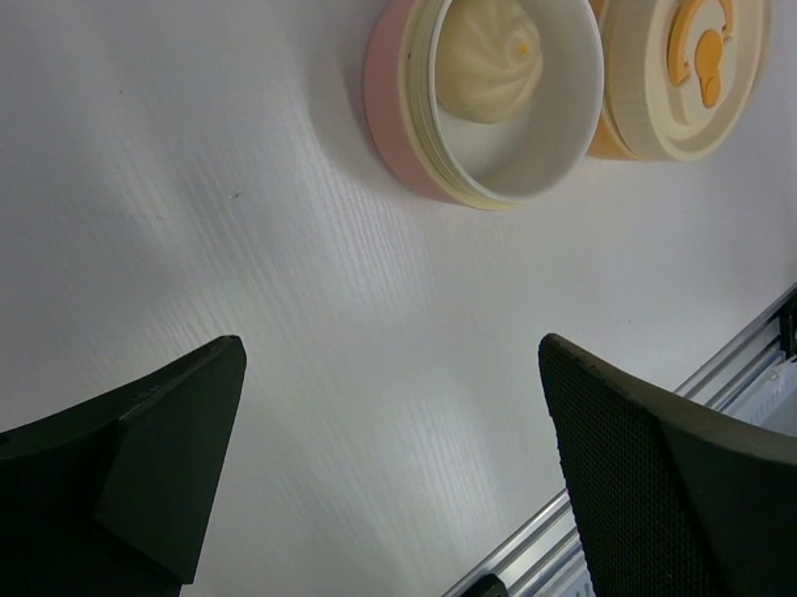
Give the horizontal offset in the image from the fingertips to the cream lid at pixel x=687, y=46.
right 154 mm
